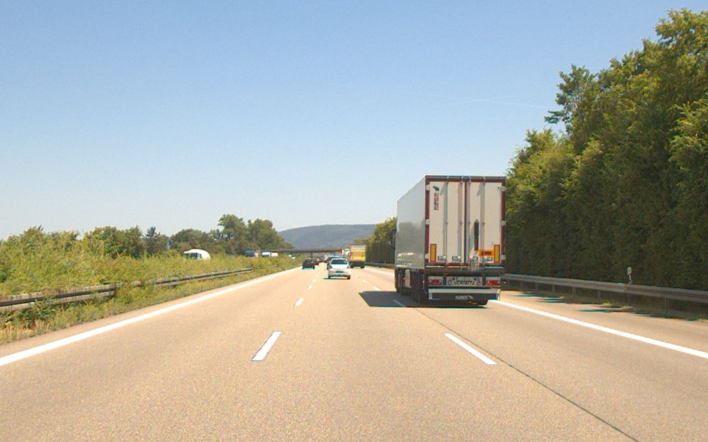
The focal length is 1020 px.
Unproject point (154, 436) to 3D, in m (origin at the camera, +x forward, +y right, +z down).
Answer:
(8.66, -1.71, 1.76)

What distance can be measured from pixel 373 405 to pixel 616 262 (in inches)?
1435

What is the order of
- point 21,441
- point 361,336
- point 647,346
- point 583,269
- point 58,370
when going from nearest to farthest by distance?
point 21,441, point 58,370, point 647,346, point 361,336, point 583,269

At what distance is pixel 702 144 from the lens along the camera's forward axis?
33356 mm

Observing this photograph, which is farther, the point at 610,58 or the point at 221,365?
the point at 610,58

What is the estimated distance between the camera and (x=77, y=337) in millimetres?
18938

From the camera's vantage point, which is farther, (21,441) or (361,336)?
(361,336)

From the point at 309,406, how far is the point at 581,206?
136ft

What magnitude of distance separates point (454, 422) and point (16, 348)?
31.1 feet

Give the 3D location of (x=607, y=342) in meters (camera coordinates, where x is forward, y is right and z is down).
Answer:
(19.10, 4.80, 2.19)

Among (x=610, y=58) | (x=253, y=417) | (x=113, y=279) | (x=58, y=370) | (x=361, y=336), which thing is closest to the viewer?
(x=253, y=417)

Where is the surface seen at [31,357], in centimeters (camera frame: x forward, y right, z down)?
(1532, -487, 197)

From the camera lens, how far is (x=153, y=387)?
1179cm

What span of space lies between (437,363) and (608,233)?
109 ft

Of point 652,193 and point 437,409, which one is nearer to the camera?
point 437,409

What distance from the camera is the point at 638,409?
10.4 metres

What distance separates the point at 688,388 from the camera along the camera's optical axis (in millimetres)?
12341

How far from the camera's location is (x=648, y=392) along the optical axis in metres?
11.8

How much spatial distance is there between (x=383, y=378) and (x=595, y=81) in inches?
1633

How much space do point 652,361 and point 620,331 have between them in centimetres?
702

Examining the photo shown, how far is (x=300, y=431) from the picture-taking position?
9.03 metres

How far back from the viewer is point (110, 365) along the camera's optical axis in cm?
1412

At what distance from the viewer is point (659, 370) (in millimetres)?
14268
